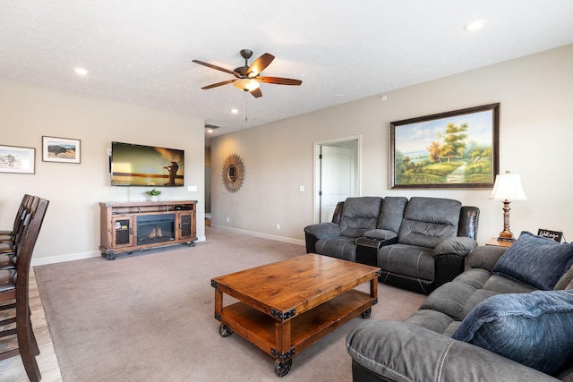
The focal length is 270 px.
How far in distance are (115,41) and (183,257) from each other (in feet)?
10.4

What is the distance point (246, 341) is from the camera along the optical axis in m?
2.07

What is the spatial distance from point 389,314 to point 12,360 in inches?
112

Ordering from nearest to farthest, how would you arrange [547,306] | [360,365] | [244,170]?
[547,306] < [360,365] < [244,170]

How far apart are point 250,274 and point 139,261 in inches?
114

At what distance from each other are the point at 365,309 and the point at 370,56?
107 inches

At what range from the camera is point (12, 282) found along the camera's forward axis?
5.10 ft

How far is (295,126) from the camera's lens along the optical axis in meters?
5.77

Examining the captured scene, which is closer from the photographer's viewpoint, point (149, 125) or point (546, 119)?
point (546, 119)

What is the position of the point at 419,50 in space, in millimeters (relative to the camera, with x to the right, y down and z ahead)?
(1482, -1566, 3037)

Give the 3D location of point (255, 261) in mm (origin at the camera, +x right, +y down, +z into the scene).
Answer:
(-483, 1107, 4266)

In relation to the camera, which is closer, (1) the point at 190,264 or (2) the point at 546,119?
(2) the point at 546,119

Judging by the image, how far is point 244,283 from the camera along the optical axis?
2.04m

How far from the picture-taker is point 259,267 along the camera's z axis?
2.45 metres

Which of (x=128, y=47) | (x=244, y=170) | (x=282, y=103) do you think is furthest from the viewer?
(x=244, y=170)

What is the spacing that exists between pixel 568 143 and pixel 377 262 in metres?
2.40

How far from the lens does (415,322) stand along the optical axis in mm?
1425

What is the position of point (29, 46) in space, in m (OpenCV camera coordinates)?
(-2.77, -1.56, 2.94)

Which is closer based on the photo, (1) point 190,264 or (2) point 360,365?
(2) point 360,365

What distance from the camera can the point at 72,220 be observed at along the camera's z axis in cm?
442

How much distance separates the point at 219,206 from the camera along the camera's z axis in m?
7.69

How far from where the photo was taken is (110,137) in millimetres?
4801

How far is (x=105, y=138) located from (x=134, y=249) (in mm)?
1998
